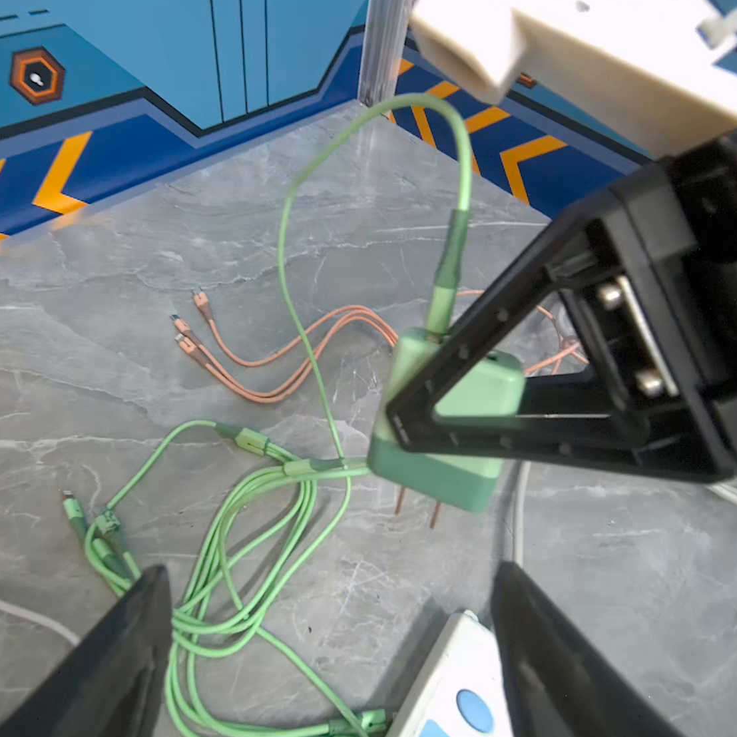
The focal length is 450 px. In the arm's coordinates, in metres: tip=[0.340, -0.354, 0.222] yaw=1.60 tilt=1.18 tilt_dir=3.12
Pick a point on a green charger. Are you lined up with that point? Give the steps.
Green charger: pixel (444, 472)
Spot straight below the gripper: (290, 689)
Offset right in the picture ≈ 0.040 m
Offset up in the picture ≈ 0.039 m
Picture right, in the arm's axes = (cos(yaw), sin(yaw)) = (cos(1.60), sin(1.60)) = (-0.029, 1.000)
Picture up, in the arm's axes = (-sin(yaw), cos(yaw)) = (-1.000, -0.029)
Move = offset right × picture right + offset up × picture up = 0.040 × (-0.029, 1.000) + 0.039 × (-1.000, -0.029) = (-0.040, 0.039) m
New position = tip + move = (0.340, -0.354) + (-0.040, 0.039) = (0.300, -0.315) m
Length of the move = √((-0.040)² + 0.039²) = 0.056 m
Lined up (within 0.02 m)? 0.056 ≥ 0.02, so no
